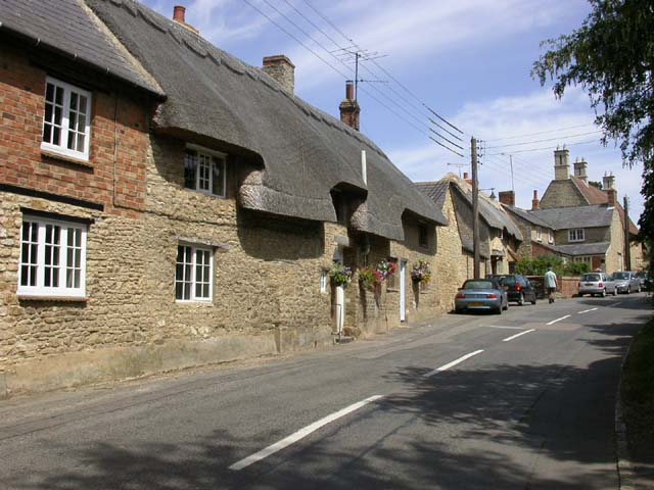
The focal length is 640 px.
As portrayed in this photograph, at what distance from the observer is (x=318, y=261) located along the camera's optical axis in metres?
17.7

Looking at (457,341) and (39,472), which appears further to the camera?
(457,341)

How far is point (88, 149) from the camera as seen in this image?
1109cm

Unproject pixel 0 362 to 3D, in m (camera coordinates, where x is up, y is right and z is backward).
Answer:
(-1.72, -4.76, -9.27)

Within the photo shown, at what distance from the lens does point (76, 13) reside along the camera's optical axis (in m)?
11.9

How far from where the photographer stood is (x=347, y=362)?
514 inches

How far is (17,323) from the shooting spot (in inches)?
376

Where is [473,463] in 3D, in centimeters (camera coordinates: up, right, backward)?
(-209, 140, -606)

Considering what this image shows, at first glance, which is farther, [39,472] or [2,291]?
[2,291]

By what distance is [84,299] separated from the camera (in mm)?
10656

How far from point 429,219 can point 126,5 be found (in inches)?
584

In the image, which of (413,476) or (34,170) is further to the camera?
(34,170)

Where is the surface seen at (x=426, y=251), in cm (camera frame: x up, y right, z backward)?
(-28, 420, -2683)

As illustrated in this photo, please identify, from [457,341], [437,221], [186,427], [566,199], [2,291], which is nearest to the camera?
[186,427]

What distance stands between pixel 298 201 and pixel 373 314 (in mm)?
6833

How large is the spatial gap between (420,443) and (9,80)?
8006 mm

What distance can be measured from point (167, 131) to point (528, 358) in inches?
346

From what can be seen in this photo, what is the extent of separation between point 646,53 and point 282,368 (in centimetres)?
848

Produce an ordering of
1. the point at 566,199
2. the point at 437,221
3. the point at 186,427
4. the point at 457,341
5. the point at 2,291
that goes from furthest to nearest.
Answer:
the point at 566,199 → the point at 437,221 → the point at 457,341 → the point at 2,291 → the point at 186,427

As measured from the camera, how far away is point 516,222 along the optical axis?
5391 centimetres

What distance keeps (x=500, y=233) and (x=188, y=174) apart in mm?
32504

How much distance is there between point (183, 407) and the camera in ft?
27.5

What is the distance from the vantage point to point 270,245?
50.9 ft
